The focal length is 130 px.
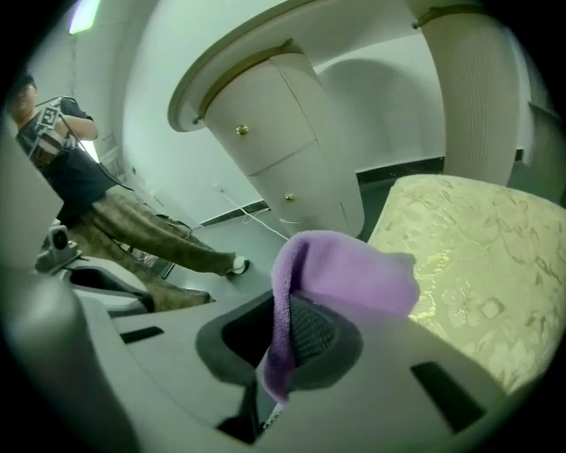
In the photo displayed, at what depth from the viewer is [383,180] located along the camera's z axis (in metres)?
0.721

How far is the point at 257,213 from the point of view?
1.354 metres

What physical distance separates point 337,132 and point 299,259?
0.394m

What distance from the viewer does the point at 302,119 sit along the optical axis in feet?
0.854

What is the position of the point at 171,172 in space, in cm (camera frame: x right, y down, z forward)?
(-152.2, -72.2, 143.3)

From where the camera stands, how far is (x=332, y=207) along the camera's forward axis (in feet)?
1.383

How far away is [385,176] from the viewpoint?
0.705 m

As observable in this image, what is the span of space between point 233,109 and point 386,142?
2.613 feet

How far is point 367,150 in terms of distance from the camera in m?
0.649

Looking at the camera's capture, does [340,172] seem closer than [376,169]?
Yes

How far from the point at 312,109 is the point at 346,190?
0.262 meters

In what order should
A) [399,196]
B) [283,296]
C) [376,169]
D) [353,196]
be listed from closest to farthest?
[283,296] < [399,196] < [353,196] < [376,169]

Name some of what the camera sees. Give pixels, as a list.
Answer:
- cloth [340, 279]

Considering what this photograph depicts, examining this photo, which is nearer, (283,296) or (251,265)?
(283,296)

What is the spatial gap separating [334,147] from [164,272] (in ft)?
9.272

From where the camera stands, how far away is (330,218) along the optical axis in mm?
446

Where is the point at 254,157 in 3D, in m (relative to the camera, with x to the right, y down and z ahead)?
(-0.076, -0.179, 0.324)

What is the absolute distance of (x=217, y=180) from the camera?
1.266 m
